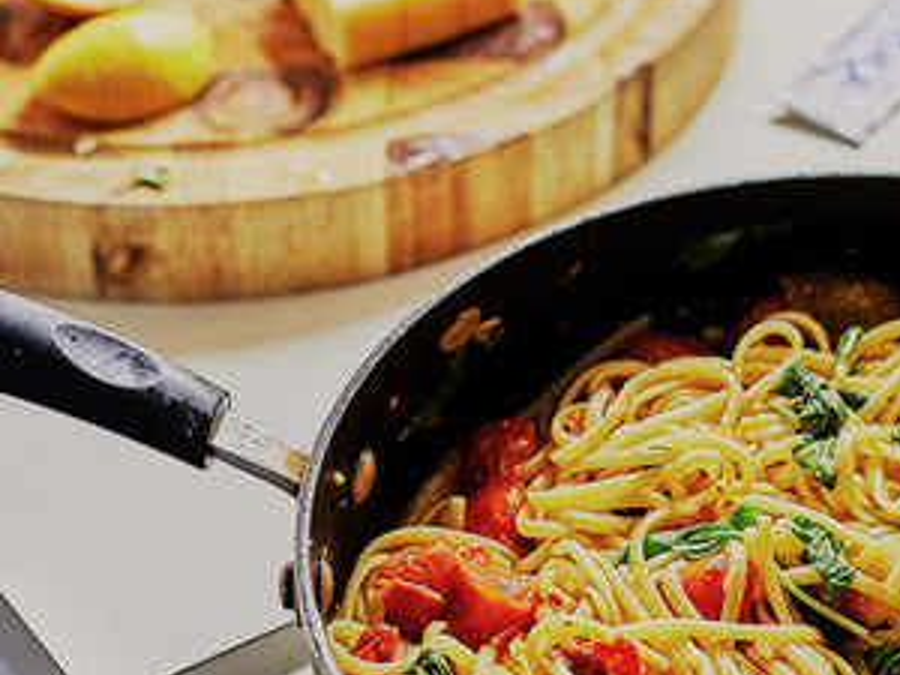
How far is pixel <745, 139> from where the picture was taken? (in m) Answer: 1.223 m
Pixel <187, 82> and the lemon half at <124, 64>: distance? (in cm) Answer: 2.7 cm
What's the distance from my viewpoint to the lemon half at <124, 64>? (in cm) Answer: 115.7 cm
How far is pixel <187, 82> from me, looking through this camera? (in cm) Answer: 117.6 cm
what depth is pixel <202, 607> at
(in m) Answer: 1.029 m
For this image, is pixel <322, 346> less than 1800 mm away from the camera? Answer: Yes
